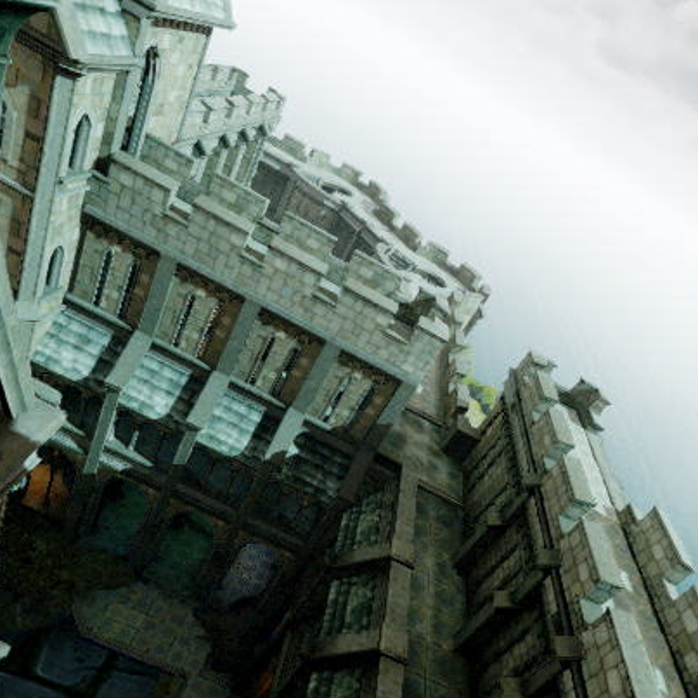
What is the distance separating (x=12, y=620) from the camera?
21306 mm

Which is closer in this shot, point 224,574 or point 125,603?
point 125,603

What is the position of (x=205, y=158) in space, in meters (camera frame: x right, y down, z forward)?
(-7.33, -9.58, 30.18)

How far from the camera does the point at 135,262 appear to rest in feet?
66.8

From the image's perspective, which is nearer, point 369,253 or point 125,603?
point 125,603

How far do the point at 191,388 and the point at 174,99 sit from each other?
11137 mm

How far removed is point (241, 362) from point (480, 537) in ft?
36.0

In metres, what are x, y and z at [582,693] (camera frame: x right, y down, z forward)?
(5.06, 7.45, 11.01)

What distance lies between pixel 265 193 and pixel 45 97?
1607 inches

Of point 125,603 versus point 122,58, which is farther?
point 125,603

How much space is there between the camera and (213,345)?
2134cm

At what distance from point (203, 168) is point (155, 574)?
67.8ft

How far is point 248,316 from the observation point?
20.3 meters

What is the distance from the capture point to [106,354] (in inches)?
846

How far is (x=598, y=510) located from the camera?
18040 millimetres

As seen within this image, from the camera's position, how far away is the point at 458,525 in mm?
21693

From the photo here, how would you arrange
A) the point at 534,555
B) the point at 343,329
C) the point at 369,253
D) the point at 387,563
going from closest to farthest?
1. the point at 534,555
2. the point at 387,563
3. the point at 343,329
4. the point at 369,253

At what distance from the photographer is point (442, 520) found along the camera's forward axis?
21512 millimetres

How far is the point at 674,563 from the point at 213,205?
18129mm

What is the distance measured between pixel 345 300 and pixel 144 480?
11442 mm

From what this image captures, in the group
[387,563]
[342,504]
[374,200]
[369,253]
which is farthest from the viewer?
[374,200]

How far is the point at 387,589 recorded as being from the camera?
1650 centimetres

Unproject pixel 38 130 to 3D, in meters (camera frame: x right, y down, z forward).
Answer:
(-8.54, -5.90, 16.46)
